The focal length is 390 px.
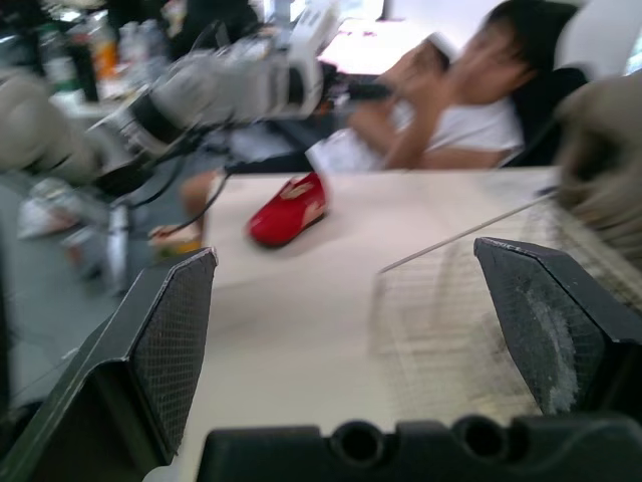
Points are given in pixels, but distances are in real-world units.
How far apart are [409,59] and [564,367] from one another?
97.4cm

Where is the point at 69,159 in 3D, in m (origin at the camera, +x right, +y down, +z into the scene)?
(-0.221, -0.073, 0.341)

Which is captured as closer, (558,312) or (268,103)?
(558,312)

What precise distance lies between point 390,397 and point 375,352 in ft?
0.173

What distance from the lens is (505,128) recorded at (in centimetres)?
98.8

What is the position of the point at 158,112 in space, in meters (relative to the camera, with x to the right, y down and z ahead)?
(-0.158, -0.125, 0.377)

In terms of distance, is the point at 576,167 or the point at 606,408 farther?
the point at 576,167

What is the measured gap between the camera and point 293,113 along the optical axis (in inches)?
17.05

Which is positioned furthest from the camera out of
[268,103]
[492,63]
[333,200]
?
[492,63]

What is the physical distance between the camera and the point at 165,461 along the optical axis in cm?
6.9

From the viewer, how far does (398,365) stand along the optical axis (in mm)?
408

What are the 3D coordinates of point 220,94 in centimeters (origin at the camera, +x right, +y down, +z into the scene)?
(-10.1, -14.5, 38.6)

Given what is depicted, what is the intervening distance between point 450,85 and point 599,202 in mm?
732

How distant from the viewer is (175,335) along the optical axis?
7.3 cm

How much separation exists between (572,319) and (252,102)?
386mm

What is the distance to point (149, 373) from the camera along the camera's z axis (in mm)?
64

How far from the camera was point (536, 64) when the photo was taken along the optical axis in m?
0.955

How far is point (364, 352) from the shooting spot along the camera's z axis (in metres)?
0.417

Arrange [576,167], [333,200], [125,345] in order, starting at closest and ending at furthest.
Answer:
[125,345] → [576,167] → [333,200]

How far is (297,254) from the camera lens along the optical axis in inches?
21.95

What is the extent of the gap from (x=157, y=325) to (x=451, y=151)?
97.1 cm

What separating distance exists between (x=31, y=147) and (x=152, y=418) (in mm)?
327

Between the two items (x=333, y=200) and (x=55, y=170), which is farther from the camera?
(x=333, y=200)
